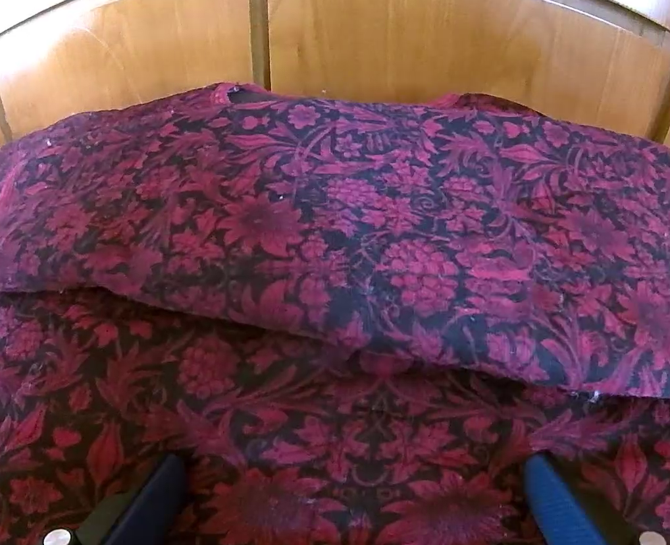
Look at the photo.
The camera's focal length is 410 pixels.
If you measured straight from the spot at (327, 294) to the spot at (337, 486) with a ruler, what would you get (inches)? 2.2 in
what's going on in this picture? a dark fabric item with a reddish-pink floral pattern lies partly folded over against a wooden surface, with two gripper fingertips at the bottom edge.
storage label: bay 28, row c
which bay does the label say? bay 28
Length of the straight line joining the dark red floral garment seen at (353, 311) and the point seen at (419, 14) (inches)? 11.9 in
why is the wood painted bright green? it isn't, it's a light brown
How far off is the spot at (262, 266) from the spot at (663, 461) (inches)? 5.7 in
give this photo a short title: folded floral fabric by wood
